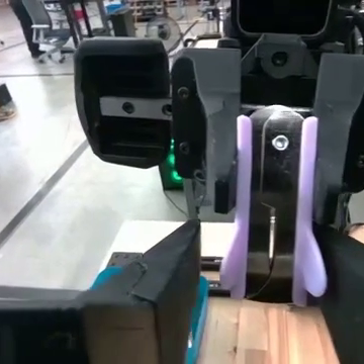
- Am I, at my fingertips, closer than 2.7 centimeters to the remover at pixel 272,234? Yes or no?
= Yes.
